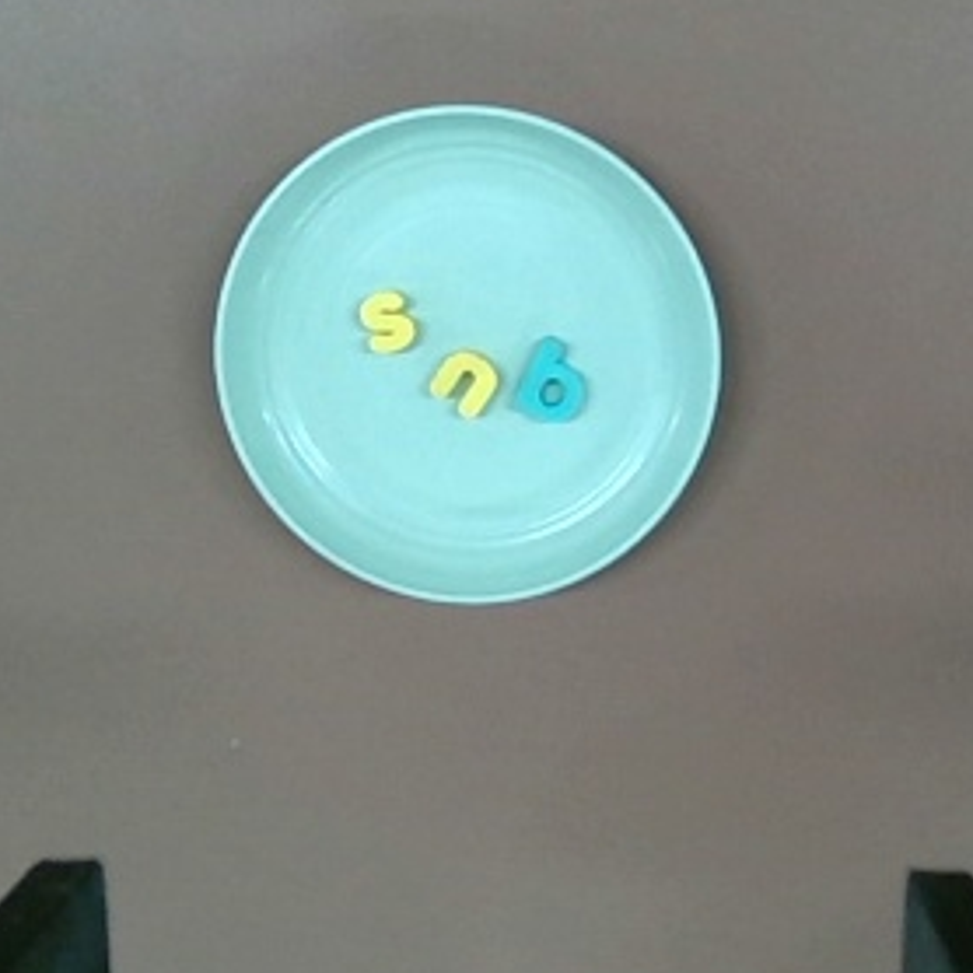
What's the blue plate's width?
A: 37.2 cm B: 69.3 cm C: 20.0 cm
C
What distance is the blue plate from the camera at?
A: 113.5 cm B: 54.4 cm C: 37.6 cm D: 78.6 cm
B
